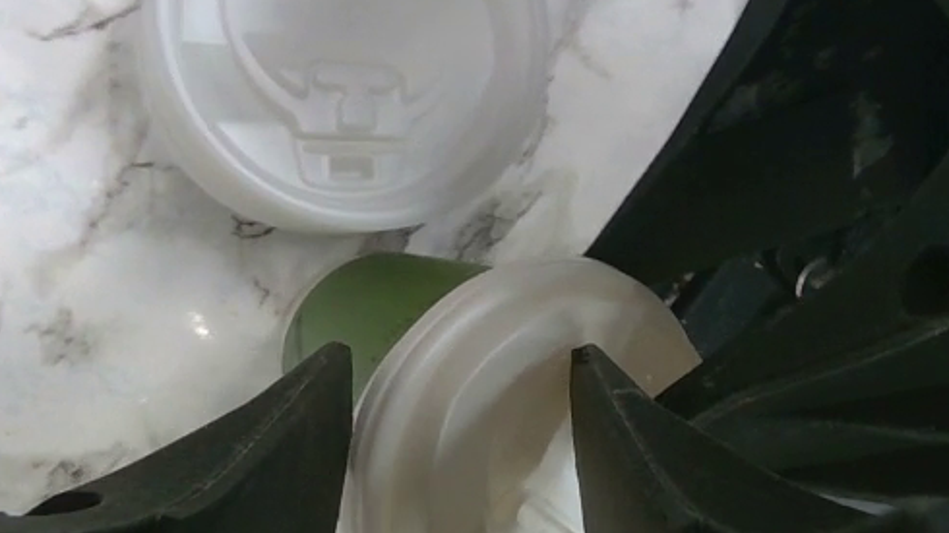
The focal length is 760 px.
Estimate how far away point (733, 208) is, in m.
0.168
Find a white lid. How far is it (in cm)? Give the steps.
Pixel: (345, 39)
Endpoints: (144, 9), (546, 29)
Apparent span = √((546 − 144)² + (29 − 9)²) = 402 px
True span ≈ 9.3 cm
Distance from the camera = focal length × true span ÷ apparent span = 760 × 9.3 ÷ 402 = 17.6 cm
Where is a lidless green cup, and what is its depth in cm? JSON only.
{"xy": [363, 307], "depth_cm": 19.6}
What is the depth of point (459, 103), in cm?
19.3
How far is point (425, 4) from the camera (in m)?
0.187
